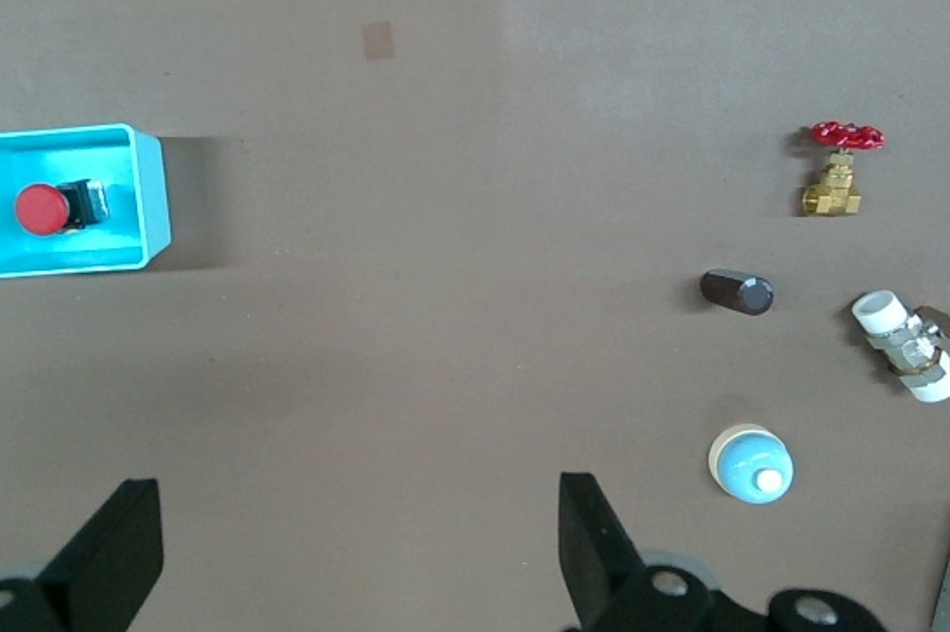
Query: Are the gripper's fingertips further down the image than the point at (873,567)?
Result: No.
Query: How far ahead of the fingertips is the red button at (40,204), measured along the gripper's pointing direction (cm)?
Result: Ignoring sideways offset, the red button at (40,204) is ahead of the fingertips along the approach axis by 33.0 cm.
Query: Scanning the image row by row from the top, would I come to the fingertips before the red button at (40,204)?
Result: No.
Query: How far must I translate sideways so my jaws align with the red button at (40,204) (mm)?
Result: For the fingers to line up with the red button at (40,204), the hand should shift 257 mm to the left.
